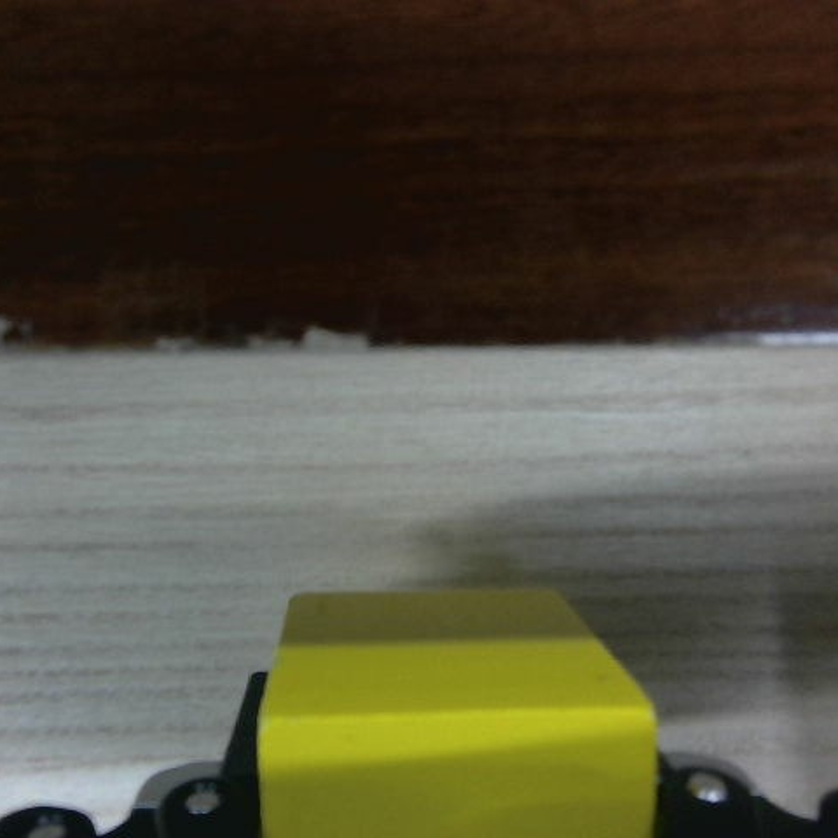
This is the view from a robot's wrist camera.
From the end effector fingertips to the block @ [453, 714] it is 6.3 centimetres.
